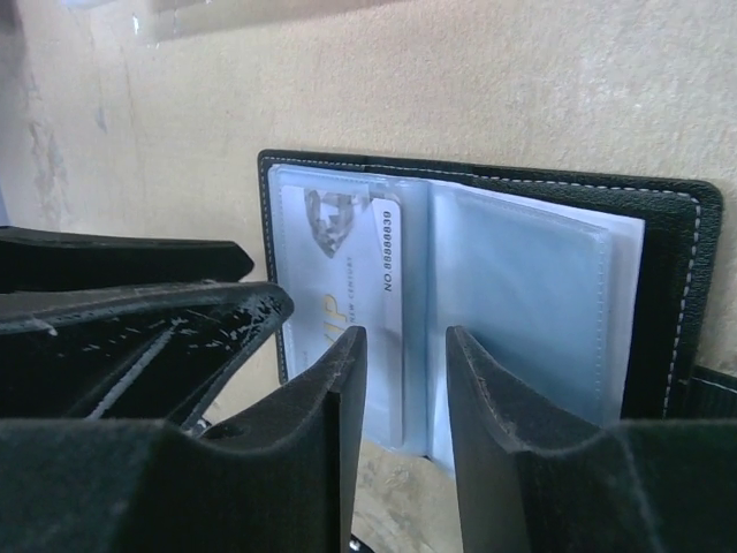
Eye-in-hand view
Seen from the camera, the point at (426, 108) lies at a depth of 14 centimetres.
Of the point at (121, 274) and the point at (40, 57), the one farther from the camera is the point at (40, 57).
Out of the point at (226, 121) and the point at (95, 510), closest to the camera is the point at (95, 510).
The real-world distance between the point at (40, 57) and the point at (226, 121) is approximately 24 centimetres.
The point at (583, 391) and the point at (276, 143) differ in depth, and the closer of them is the point at (583, 391).
